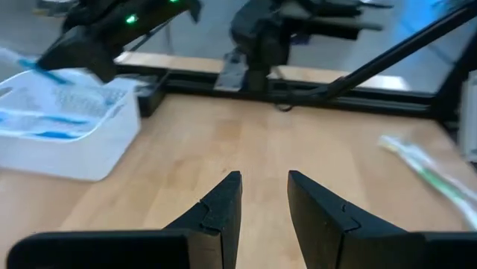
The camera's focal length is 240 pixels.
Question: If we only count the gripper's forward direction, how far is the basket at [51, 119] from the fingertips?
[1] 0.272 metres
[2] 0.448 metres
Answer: 1

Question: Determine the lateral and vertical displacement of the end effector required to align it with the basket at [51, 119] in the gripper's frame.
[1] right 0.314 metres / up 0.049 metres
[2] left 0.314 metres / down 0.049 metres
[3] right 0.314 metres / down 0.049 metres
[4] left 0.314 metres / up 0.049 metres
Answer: 2

